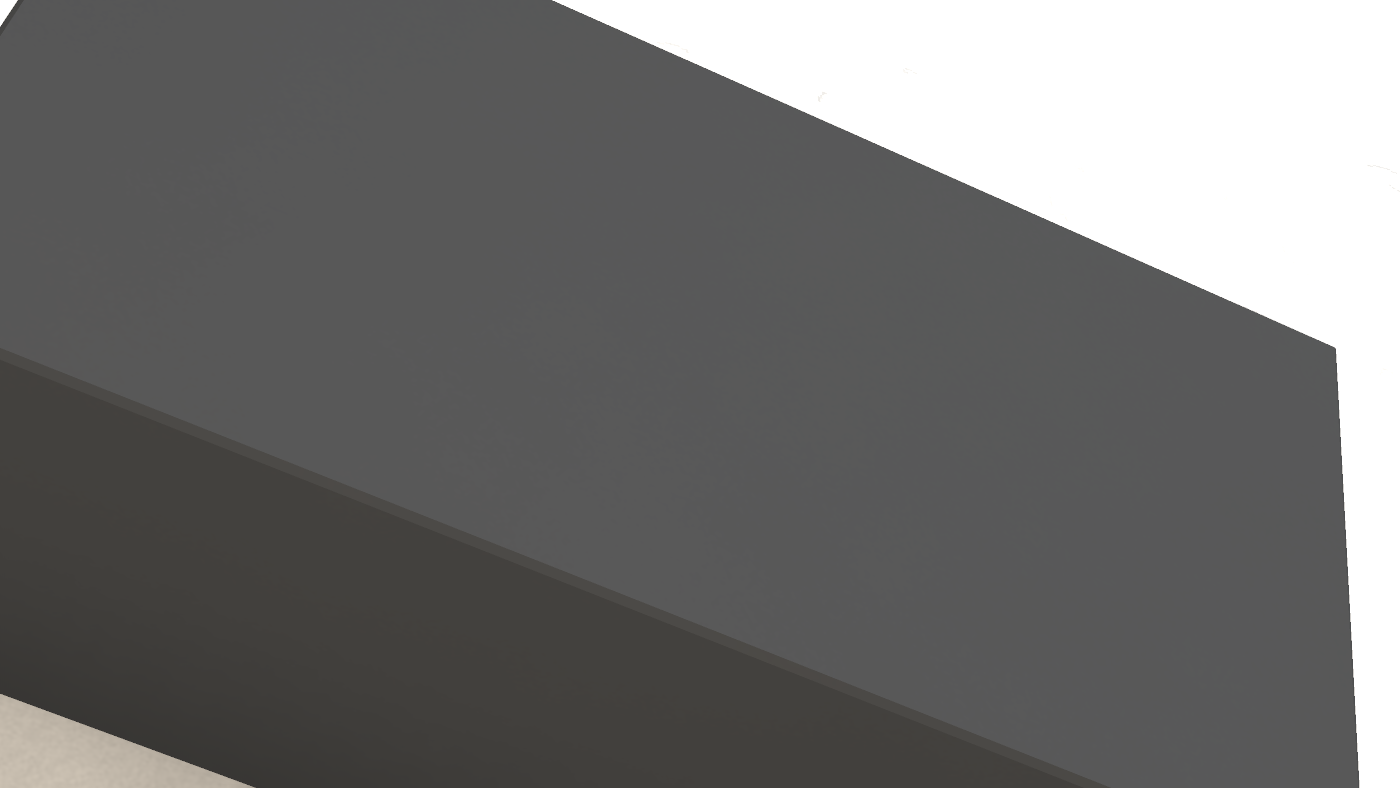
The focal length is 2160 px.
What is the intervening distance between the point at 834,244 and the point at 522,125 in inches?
1.71

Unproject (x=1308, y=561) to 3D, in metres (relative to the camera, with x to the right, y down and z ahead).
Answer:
(0.079, 0.022, 0.280)

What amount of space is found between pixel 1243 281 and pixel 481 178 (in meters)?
0.205

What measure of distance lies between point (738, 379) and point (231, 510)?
0.063 meters

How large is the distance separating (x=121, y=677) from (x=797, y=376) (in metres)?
0.089

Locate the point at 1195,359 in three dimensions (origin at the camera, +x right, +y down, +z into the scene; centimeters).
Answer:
(6.8, -0.5, 29.6)

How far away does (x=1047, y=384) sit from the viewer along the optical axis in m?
0.281

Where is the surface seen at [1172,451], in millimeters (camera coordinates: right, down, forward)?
(62, 8, 283)

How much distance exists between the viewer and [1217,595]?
269 mm

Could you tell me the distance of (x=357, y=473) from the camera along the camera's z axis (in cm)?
22.9

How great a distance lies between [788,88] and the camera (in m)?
0.402

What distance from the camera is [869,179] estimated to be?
29.3 cm

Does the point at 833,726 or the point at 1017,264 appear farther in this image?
the point at 1017,264

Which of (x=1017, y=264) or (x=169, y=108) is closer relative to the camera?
(x=169, y=108)

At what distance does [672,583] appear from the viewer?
0.236 meters

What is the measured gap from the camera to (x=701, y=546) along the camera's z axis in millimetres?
241

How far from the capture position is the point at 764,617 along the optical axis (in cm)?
23.8

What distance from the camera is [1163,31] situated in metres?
0.465

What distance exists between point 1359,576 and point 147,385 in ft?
0.769

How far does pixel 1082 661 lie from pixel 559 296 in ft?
0.246

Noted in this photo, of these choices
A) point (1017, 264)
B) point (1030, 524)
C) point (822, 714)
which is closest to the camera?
point (822, 714)

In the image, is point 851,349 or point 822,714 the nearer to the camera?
point 822,714

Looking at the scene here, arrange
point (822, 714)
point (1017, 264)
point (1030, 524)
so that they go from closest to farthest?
1. point (822, 714)
2. point (1030, 524)
3. point (1017, 264)
